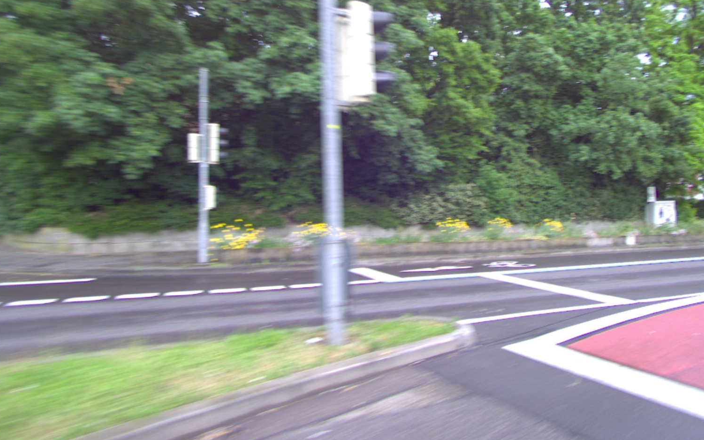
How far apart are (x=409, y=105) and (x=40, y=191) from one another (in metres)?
10.0

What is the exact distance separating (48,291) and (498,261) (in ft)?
33.0

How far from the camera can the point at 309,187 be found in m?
15.1

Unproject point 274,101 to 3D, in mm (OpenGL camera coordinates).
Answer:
(-2004, 2969, -12054)

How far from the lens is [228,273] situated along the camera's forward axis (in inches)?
393

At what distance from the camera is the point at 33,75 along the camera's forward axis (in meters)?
8.88

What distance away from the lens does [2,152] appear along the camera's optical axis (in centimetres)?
1261

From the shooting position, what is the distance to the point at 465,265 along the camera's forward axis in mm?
11351

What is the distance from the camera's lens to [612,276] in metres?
9.62

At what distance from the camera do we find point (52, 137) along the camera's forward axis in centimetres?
989

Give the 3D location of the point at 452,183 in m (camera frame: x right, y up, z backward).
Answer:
(3.74, 1.32, -17.19)

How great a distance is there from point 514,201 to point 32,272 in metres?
15.9

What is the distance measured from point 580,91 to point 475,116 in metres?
7.32

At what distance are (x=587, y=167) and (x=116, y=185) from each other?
19.1 metres

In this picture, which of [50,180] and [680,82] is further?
[680,82]

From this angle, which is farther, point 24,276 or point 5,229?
point 5,229

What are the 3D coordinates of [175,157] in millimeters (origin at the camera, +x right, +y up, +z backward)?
(-4516, 1537, -11992)

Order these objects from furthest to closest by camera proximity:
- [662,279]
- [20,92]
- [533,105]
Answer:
[533,105] > [20,92] > [662,279]

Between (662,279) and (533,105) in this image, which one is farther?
(533,105)

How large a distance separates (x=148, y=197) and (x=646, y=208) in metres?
24.0

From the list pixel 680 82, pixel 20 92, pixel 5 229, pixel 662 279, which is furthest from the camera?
pixel 680 82

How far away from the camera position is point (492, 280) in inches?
353

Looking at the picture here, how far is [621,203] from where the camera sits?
2213 centimetres
